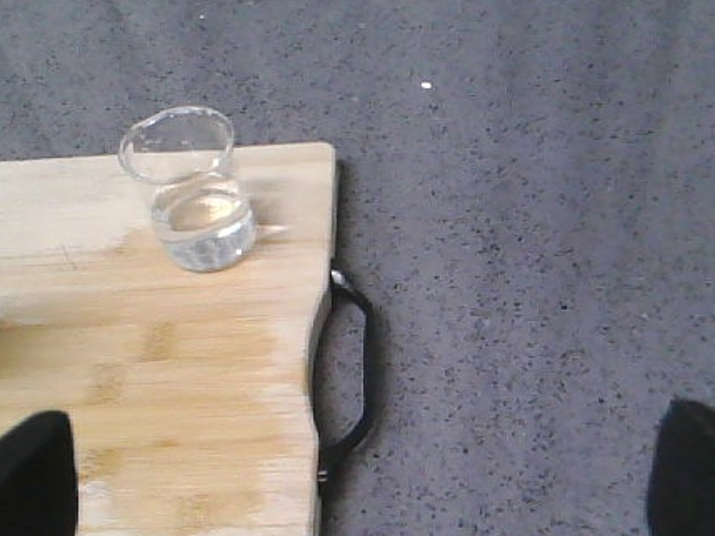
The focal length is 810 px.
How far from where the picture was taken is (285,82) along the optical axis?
49.8cm

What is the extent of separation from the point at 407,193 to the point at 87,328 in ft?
0.552

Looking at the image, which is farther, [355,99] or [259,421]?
[355,99]

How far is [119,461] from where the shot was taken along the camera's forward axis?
314mm

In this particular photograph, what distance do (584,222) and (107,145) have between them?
0.890 ft

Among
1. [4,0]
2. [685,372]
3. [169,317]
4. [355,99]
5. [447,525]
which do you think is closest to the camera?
[447,525]

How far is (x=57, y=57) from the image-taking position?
21.39 inches

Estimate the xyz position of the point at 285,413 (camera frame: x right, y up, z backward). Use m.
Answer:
(-0.028, -0.056, -0.319)

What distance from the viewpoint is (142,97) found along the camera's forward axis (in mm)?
503

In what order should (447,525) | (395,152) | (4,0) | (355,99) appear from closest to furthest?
(447,525)
(395,152)
(355,99)
(4,0)

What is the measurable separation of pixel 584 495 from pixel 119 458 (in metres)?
0.174

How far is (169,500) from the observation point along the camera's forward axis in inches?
11.83

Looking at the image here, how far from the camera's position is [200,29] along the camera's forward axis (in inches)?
21.63

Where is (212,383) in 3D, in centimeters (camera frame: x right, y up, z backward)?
(-5.8, -4.7, -33.3)

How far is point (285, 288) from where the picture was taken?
14.27 inches

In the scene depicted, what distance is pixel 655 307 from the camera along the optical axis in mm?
354

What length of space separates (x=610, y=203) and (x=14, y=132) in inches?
13.62

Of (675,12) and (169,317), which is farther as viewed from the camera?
(675,12)

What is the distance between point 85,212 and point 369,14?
239 millimetres

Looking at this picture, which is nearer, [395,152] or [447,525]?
[447,525]

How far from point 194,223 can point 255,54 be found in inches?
8.11

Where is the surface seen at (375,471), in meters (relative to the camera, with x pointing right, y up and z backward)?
(0.007, -0.078, -0.315)

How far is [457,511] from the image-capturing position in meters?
0.301
